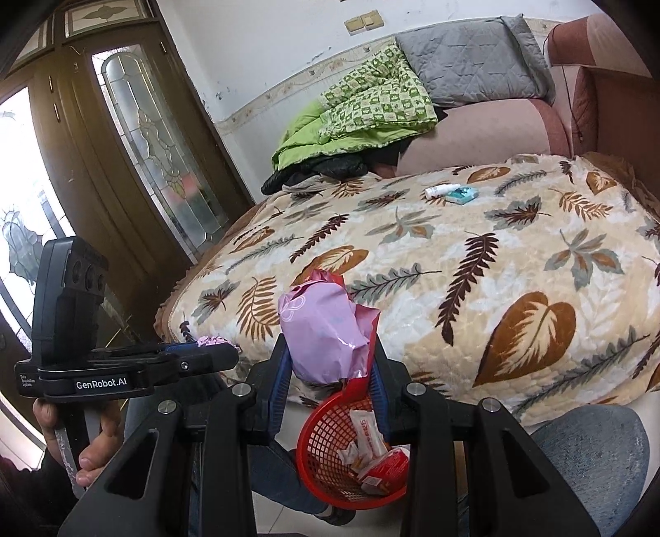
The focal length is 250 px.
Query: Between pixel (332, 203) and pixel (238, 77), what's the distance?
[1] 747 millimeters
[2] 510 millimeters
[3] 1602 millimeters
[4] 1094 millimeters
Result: 4
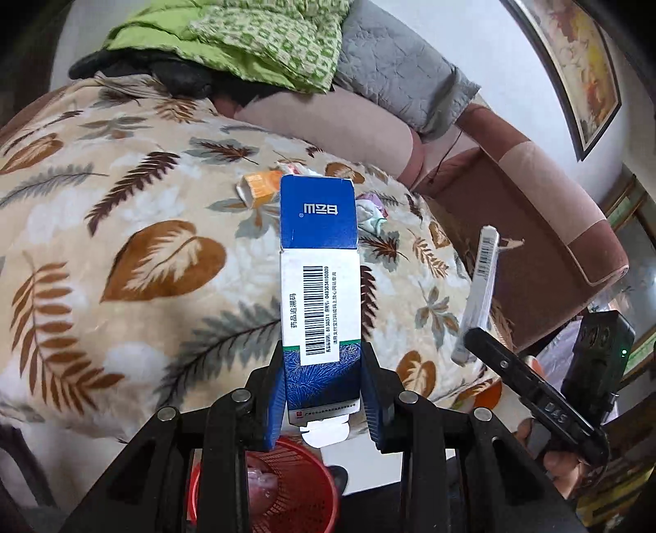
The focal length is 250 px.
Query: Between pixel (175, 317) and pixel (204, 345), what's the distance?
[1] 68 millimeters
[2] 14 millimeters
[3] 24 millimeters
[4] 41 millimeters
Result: 4
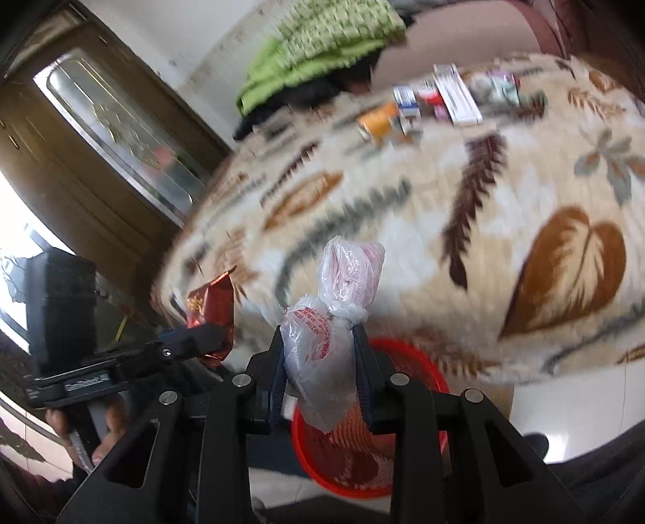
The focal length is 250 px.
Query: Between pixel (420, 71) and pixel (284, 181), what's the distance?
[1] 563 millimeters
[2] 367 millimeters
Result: 1
